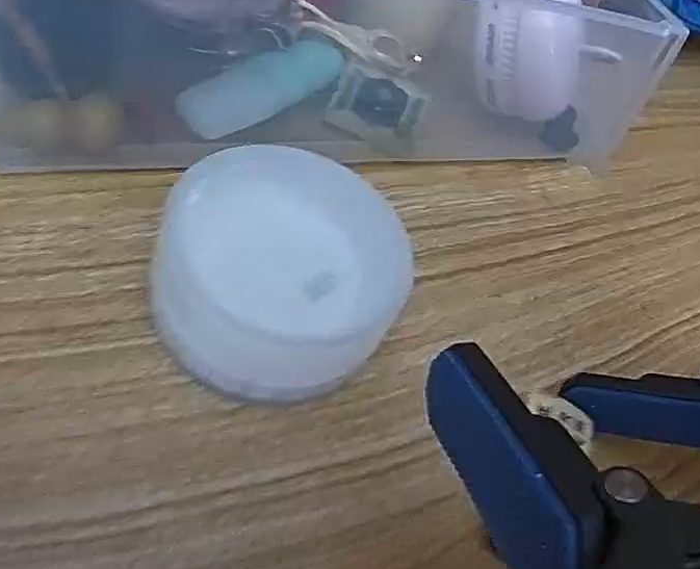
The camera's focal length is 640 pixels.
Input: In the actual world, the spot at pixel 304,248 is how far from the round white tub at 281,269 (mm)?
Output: 9 mm
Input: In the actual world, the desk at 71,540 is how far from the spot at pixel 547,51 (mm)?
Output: 199 mm
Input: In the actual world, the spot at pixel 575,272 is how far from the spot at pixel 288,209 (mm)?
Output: 124 mm
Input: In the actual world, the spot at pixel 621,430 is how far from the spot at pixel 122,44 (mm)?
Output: 175 mm
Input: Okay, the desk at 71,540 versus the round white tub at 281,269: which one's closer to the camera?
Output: the desk
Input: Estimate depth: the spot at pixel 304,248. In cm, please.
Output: 15.2 cm
